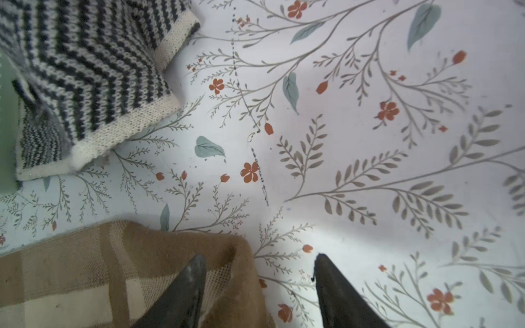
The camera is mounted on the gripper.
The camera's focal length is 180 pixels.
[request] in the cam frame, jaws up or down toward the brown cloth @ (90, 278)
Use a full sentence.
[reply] In the wrist camera frame, the gripper points at the brown cloth @ (90, 278) by going down.
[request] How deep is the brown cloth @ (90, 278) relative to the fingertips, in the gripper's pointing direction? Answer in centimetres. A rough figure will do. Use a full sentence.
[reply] Only counting the approach direction, the brown cloth @ (90, 278) is forward of the fingertip plane by 6 cm.
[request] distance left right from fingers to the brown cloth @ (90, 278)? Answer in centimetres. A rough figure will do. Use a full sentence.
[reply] With respect to the gripper tips, the lateral displacement of the brown cloth @ (90, 278) is 18 cm to the left.
